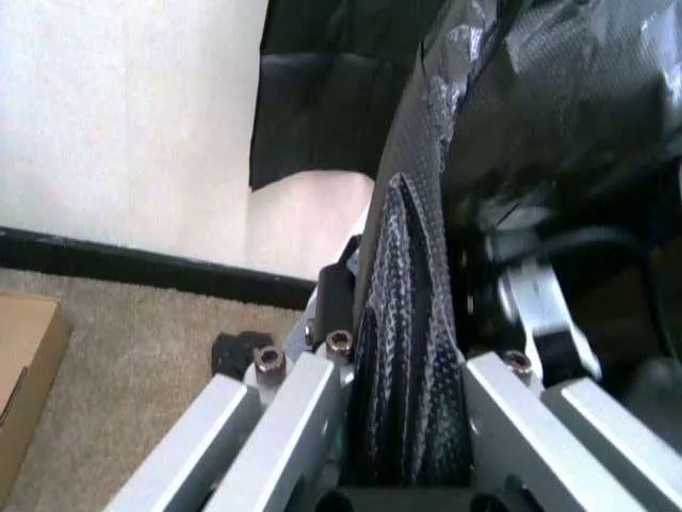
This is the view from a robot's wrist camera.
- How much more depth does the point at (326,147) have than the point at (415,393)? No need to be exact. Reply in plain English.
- That's about 34cm.
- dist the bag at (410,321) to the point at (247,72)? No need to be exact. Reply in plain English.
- It's about 36cm.
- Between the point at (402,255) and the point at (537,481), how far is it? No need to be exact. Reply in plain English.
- Straight line: 4cm.
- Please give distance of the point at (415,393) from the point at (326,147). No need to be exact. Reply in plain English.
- Approximately 36cm.
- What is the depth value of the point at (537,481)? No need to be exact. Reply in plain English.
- I'd estimate 6cm.
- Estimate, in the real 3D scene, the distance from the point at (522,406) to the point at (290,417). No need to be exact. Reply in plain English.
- Close to 5cm.
